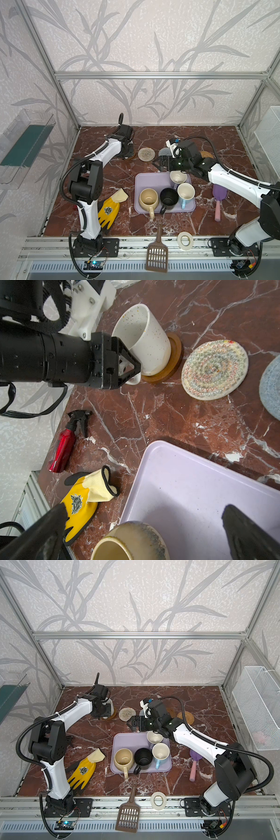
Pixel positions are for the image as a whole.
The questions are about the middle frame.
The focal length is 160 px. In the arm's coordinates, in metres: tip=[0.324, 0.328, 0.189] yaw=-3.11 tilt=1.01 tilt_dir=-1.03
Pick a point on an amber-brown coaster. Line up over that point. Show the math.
Amber-brown coaster: pixel (174, 357)
Where the gripper would land: (215, 495)
Offset right in the image ≈ -0.035 m
Offset up in the image ≈ 0.235 m
Image right, in the arm's axes = (cos(yaw), sin(yaw)) = (cos(-3.11), sin(-3.11)) = (-1.000, -0.032)
Image up, in the arm's axes = (-sin(yaw), cos(yaw)) = (0.032, -1.000)
Move = offset right × image right + offset up × image up = -0.035 × (-1.000, -0.032) + 0.235 × (0.032, -1.000) = (0.043, -0.234) m
Target = tip + move = (0.324, 0.328) + (0.043, -0.234) = (0.367, 0.094) m
Length of the move = √(0.043² + (-0.234)²) = 0.238 m
Lined up before the move (within 0.02 m)? 0.238 ≥ 0.02, so no
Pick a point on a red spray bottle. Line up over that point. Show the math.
Red spray bottle: pixel (63, 447)
Where the gripper would land: (215, 495)
Offset right in the image ≈ -0.384 m
Offset up in the image ≈ 0.109 m
Image right, in the arm's axes = (cos(yaw), sin(yaw)) = (cos(-3.11), sin(-3.11)) = (-1.000, -0.032)
Image up, in the arm's axes = (-sin(yaw), cos(yaw)) = (0.032, -1.000)
Move = offset right × image right + offset up × image up = -0.384 × (-1.000, -0.032) + 0.109 × (0.032, -1.000) = (0.387, -0.097) m
Target = tip + move = (0.324, 0.328) + (0.387, -0.097) = (0.711, 0.231) m
Length of the move = √(0.387² + (-0.097)²) = 0.399 m
Lined up before the move (within 0.02 m)? 0.399 ≥ 0.02, so no
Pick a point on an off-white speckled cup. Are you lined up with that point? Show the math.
Off-white speckled cup: pixel (142, 340)
Where the gripper would land: (215, 495)
Offset right in the image ≈ -0.052 m
Offset up in the image ≈ 0.217 m
Image right, in the arm's axes = (cos(yaw), sin(yaw)) = (cos(-3.11), sin(-3.11)) = (-1.000, -0.032)
Image up, in the arm's axes = (-sin(yaw), cos(yaw)) = (0.032, -1.000)
Move = offset right × image right + offset up × image up = -0.052 × (-1.000, -0.032) + 0.217 × (0.032, -1.000) = (0.059, -0.215) m
Target = tip + move = (0.324, 0.328) + (0.059, -0.215) = (0.383, 0.113) m
Length of the move = √(0.059² + (-0.215)²) = 0.223 m
Lined up (within 0.02 m)? 0.223 ≥ 0.02, so no
